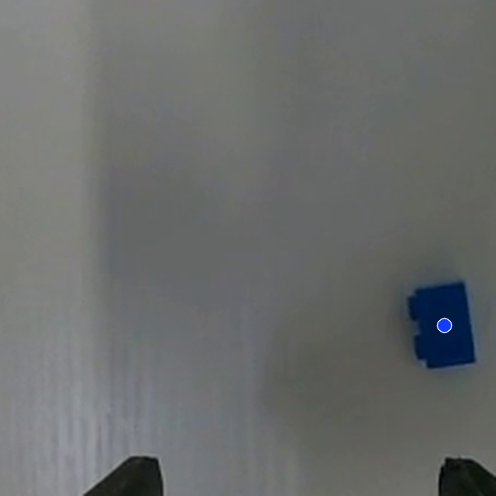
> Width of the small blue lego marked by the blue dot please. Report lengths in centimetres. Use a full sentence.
The small blue lego marked by the blue dot is roughly 1 centimeter across.
